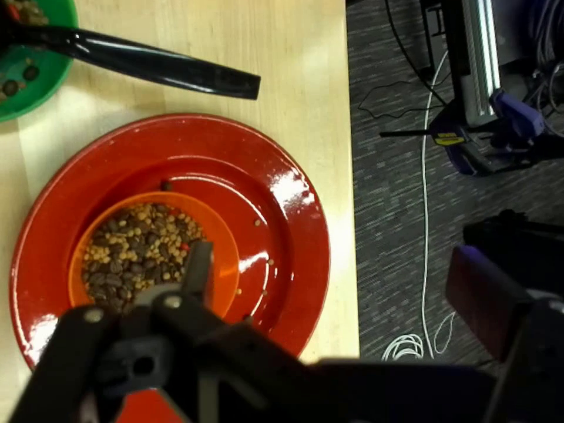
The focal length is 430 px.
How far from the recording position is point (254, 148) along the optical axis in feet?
1.150

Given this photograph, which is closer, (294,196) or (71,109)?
(71,109)

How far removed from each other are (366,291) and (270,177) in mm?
1488

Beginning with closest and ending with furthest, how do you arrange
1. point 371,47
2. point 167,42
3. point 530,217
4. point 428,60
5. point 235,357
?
point 235,357 < point 167,42 < point 371,47 < point 428,60 < point 530,217

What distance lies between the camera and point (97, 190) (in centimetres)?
30.0

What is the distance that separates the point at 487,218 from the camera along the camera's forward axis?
2.084 meters

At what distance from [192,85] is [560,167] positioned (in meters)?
2.539

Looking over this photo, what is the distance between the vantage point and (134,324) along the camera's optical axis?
4.29 inches

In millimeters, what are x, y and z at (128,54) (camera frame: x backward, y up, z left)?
(-249, 93, 90)

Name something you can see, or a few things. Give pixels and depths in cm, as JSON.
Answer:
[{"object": "black spoon", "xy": [160, 64], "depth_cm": 25.2}, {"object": "round red plate", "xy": [297, 235], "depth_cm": 37.8}, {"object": "green bowl", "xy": [46, 94], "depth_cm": 24.9}]

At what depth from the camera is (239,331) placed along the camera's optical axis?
0.308ft

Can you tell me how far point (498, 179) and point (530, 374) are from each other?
2.224m

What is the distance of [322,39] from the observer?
397 mm

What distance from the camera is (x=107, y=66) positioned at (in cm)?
25.4

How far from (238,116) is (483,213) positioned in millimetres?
1960

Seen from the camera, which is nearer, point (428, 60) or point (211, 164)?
point (211, 164)

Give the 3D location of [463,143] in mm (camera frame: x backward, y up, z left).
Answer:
(-739, 113, -300)

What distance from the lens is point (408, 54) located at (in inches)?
68.16
